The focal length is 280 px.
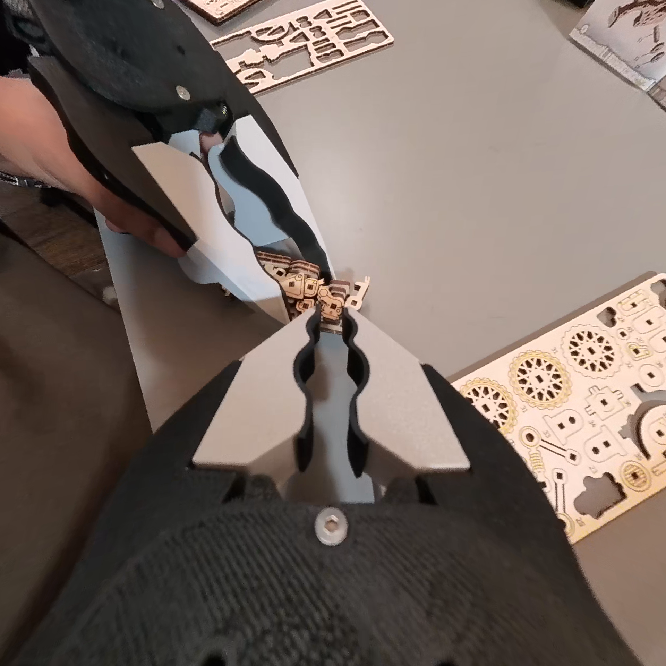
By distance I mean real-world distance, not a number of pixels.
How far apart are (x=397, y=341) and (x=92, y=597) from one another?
0.516ft

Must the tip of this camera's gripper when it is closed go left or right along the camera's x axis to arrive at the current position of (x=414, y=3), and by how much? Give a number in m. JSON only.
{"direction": "right", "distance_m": 0.081}

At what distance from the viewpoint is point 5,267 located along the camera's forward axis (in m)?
0.20

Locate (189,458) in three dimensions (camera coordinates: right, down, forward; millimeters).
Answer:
(-33, 29, 65)

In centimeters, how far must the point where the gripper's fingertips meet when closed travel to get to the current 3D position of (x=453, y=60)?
27.1

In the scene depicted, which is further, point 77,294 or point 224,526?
point 77,294

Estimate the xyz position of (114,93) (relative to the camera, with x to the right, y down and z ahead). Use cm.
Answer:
(-8.2, -9.0, 10.5)

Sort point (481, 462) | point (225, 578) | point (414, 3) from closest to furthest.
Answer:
point (225, 578) < point (481, 462) < point (414, 3)

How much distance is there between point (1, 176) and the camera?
0.573 feet

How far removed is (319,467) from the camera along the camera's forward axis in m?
0.16

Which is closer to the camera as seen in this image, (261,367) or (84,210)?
(261,367)

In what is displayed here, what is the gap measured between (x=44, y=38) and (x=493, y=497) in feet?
0.66

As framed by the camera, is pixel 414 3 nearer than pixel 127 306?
No

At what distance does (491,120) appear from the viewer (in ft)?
0.74

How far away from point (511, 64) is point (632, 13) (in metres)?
0.08

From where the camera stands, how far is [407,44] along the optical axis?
0.26m

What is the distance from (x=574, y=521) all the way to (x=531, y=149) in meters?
0.25

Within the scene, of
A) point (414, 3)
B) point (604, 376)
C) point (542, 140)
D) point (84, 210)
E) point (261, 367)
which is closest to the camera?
point (261, 367)

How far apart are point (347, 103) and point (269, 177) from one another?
0.490 feet

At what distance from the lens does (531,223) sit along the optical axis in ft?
0.64

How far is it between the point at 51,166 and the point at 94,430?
14.3cm

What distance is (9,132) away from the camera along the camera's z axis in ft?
0.43

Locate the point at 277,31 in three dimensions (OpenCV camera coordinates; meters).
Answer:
(-0.055, -0.298, 0.275)

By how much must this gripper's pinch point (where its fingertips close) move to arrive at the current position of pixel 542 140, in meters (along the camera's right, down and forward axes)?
(0.162, -0.134, 0.064)

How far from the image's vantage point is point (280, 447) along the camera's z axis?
67 millimetres

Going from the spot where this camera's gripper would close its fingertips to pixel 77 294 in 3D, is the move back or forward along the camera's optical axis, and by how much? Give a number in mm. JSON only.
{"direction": "forward", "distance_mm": 56}

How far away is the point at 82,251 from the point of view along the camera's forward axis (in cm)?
108.2
